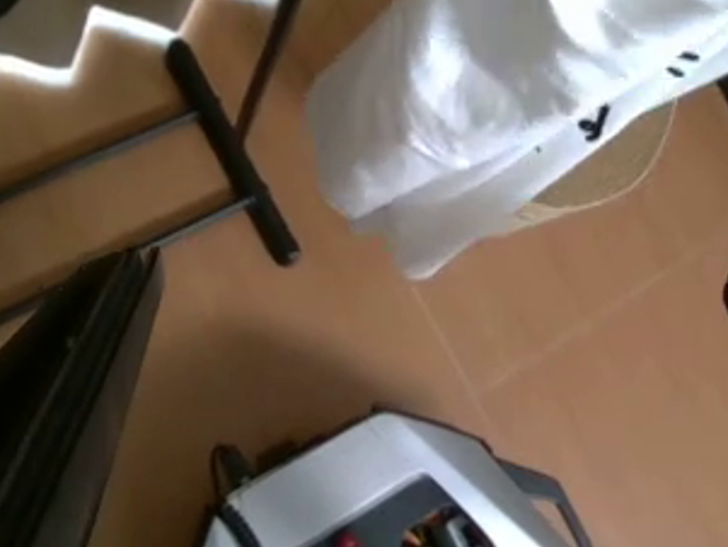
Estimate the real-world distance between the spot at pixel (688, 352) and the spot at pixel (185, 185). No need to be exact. Somewhere around 96 cm.
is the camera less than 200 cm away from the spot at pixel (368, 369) yes
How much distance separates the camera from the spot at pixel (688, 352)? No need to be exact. About 145 cm.
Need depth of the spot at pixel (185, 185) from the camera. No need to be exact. The depth is 126 cm.
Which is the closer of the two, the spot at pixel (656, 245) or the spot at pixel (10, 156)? The spot at pixel (10, 156) is nearer.
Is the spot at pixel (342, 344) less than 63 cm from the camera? no
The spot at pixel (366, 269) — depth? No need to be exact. It's roughly 132 cm from the lens.
